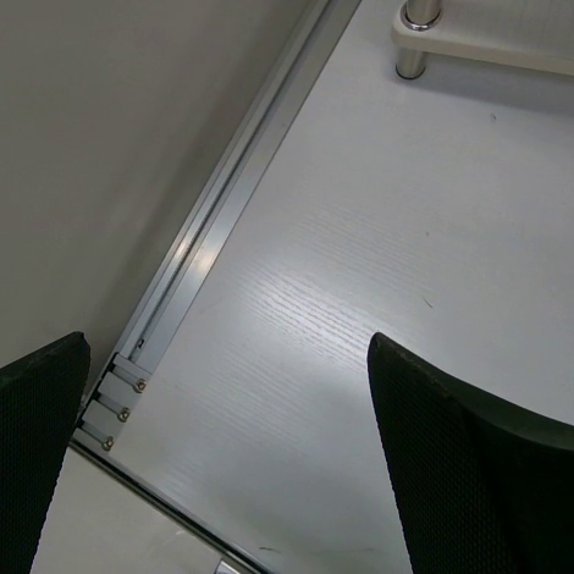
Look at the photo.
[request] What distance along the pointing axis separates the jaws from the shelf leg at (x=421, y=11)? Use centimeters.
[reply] 30.2
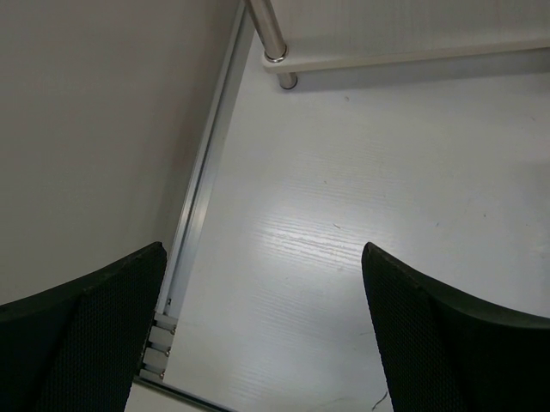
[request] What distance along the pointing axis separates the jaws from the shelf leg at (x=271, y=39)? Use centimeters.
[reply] 30.8
